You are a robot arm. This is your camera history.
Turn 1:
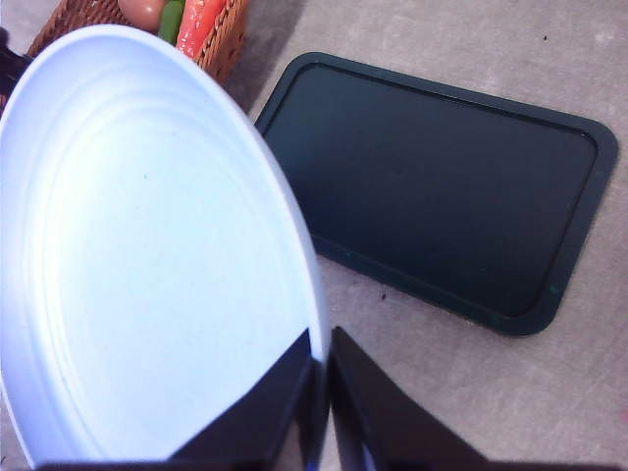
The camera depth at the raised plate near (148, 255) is 174 millimeters.
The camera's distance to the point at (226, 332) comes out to 155 millimeters.
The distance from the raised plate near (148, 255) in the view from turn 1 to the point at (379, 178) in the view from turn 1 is 207 millimeters.
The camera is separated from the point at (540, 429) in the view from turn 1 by 266 millimeters.
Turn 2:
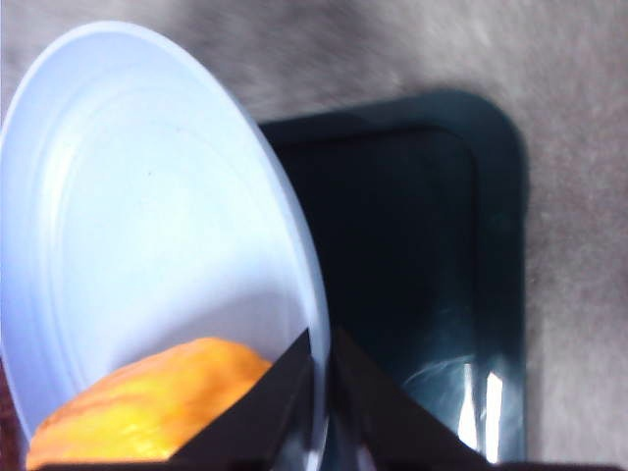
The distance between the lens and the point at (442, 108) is 131 millimeters.
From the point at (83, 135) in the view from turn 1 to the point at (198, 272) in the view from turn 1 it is 78 millimeters.
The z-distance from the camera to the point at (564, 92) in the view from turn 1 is 326 millimeters.
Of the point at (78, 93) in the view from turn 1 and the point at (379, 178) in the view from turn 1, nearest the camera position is the point at (78, 93) in the view from turn 1.
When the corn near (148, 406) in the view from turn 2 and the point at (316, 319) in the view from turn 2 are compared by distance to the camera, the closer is the point at (316, 319) in the view from turn 2.
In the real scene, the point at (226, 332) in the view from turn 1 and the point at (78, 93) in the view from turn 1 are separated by 107 millimeters, point to point.
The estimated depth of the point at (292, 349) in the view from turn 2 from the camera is 104 millimeters.
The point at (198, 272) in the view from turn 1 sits 160 millimeters from the camera.
